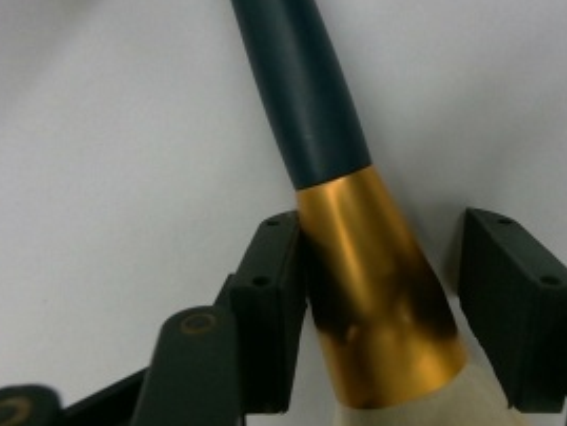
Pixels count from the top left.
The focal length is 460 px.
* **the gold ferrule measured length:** 0.041 m
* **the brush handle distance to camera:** 0.076 m
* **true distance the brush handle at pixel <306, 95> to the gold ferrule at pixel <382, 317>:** 0.039 m
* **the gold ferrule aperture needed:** 0.023 m
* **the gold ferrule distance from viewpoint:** 0.079 m
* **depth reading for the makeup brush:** 0.080 m
